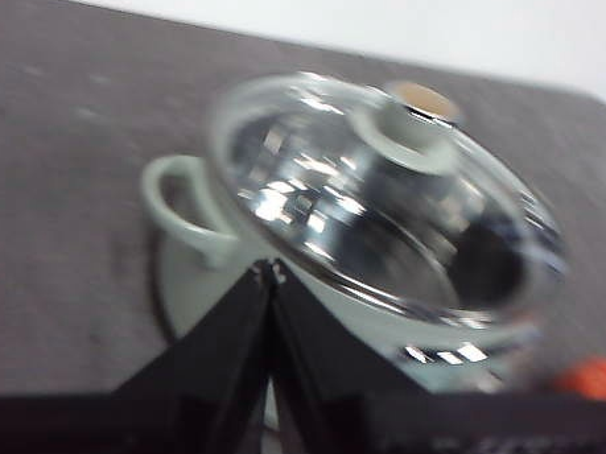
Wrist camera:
Figure out whether the pot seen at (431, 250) lies left or right of the hand.

right

What forward distance along the tool axis separates the fingertips from the pot? Give it in m.

0.305 m

How far do you have to raise or lower the gripper, in its own frame, to point straight at the orange pumpkin? Give it in m.

0.228 m down

